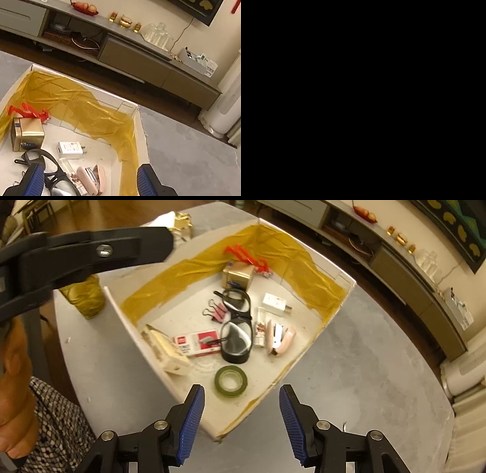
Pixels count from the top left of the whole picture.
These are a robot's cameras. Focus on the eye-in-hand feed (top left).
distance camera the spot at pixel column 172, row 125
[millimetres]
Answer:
688 mm
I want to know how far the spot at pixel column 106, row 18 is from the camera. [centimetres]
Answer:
174.7 cm
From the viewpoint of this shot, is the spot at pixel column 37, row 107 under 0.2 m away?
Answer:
no
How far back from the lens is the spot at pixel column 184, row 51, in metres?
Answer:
1.925 m
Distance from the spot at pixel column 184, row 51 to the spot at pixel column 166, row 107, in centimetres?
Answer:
57.9 cm
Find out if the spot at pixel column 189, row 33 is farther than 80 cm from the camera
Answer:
yes
